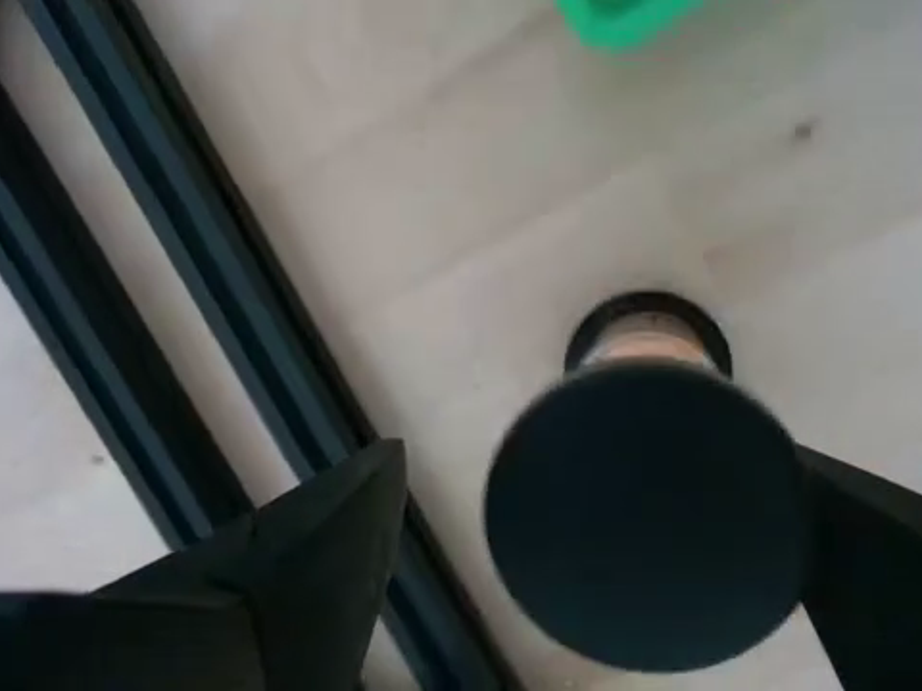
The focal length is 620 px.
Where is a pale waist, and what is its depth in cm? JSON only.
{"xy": [646, 463], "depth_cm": 8.3}
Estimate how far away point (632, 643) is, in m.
0.088
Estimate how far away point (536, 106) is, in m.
0.167
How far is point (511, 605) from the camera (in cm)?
20.0
